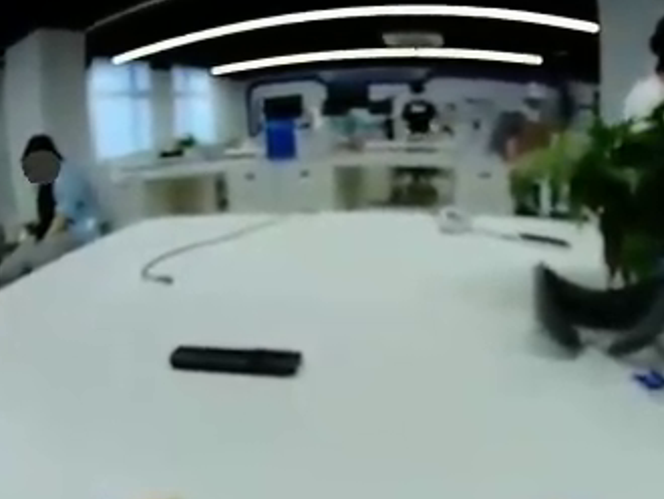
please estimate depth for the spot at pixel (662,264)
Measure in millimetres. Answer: That's 377 millimetres.
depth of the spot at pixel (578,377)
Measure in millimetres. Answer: 371 millimetres from the camera.
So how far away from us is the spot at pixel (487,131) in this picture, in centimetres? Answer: 305.9 centimetres, roughly.
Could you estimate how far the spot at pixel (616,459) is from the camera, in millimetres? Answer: The spot at pixel (616,459) sits about 254 millimetres away.
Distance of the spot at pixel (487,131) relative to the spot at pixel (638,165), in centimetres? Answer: 292.5 centimetres or so.
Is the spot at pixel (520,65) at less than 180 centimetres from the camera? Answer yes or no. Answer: no
